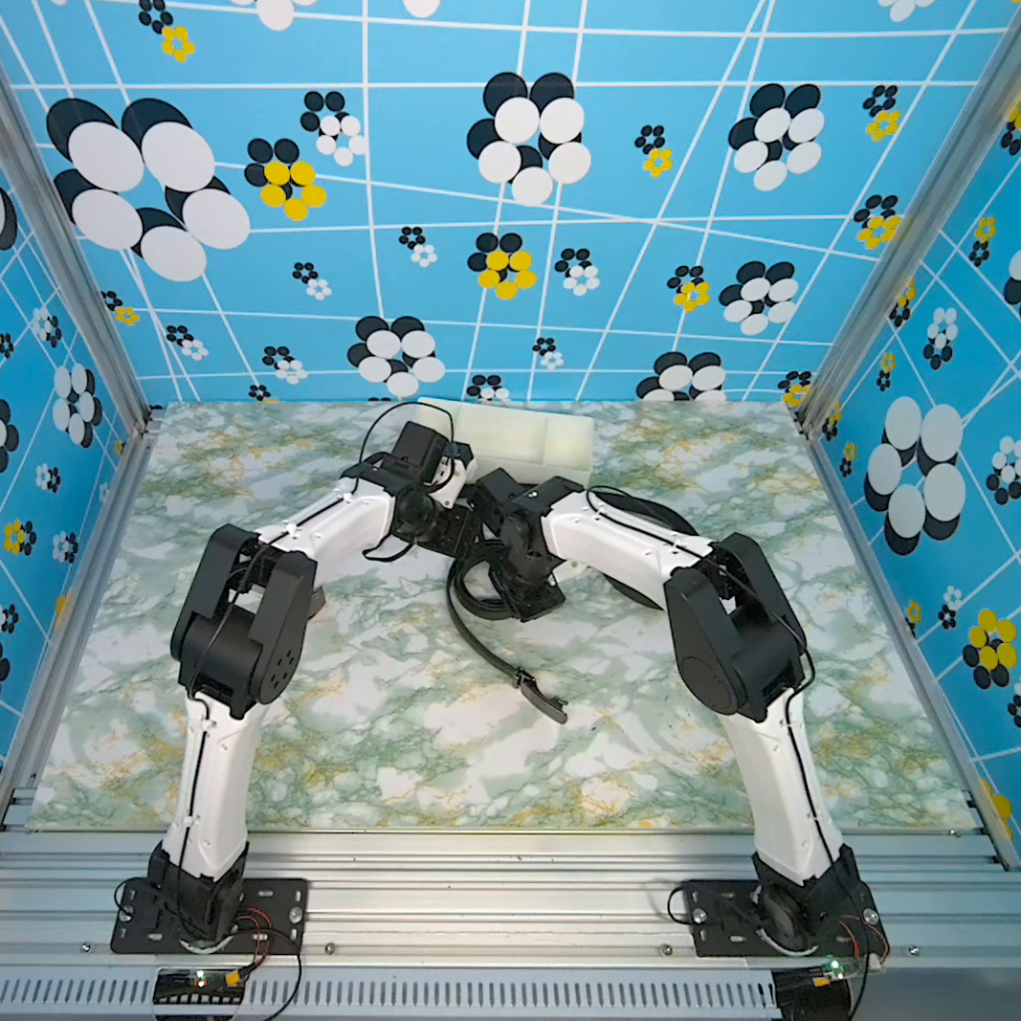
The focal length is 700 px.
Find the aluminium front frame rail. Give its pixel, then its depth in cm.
(398, 927), 75.6 cm
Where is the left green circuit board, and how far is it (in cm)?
(173, 986), 73.2 cm
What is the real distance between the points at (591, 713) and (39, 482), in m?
0.81
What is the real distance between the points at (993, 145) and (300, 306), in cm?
93.4
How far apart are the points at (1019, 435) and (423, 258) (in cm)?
78.7
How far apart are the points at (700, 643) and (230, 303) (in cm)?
84.5
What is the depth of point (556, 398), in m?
1.24
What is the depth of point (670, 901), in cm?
73.6
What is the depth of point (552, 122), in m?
0.89
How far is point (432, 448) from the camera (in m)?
0.84
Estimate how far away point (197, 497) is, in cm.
112.2
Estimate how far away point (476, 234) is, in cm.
101.5
